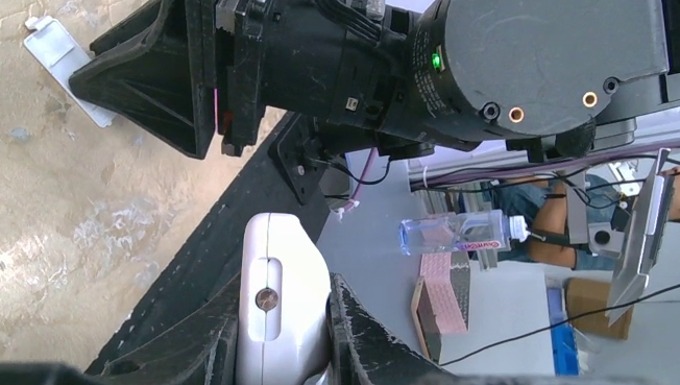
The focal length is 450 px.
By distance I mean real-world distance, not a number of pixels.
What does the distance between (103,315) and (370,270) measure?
0.396m

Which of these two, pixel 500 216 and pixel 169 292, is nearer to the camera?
pixel 169 292

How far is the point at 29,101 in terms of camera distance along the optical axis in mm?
210

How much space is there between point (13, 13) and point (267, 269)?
20.2 cm

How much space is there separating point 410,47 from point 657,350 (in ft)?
10.581

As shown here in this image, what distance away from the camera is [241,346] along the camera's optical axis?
9.9 centimetres

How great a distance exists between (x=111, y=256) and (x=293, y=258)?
17.2 centimetres

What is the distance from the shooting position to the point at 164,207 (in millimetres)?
280

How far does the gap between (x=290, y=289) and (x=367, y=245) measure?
486mm

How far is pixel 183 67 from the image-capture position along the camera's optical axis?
20.1cm

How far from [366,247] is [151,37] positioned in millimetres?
441

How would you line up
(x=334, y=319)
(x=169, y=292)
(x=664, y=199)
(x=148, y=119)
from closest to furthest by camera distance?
(x=334, y=319) < (x=148, y=119) < (x=169, y=292) < (x=664, y=199)

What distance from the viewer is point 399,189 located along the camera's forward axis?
753 millimetres

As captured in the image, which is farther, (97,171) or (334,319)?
(97,171)

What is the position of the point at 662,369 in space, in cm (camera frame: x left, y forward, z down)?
(-181.3, 255.9, 99.9)

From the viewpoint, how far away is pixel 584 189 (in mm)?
770

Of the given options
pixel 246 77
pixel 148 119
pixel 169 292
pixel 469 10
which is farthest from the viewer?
pixel 169 292

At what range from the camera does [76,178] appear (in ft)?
0.744

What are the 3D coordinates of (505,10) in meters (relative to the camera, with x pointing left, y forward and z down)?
(-0.048, 0.134, -0.053)

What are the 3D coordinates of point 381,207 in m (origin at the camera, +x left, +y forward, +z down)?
(-0.059, 0.661, 0.022)

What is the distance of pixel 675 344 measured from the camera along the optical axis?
2634mm

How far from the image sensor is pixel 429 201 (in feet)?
3.039

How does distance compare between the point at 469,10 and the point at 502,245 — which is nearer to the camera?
the point at 469,10
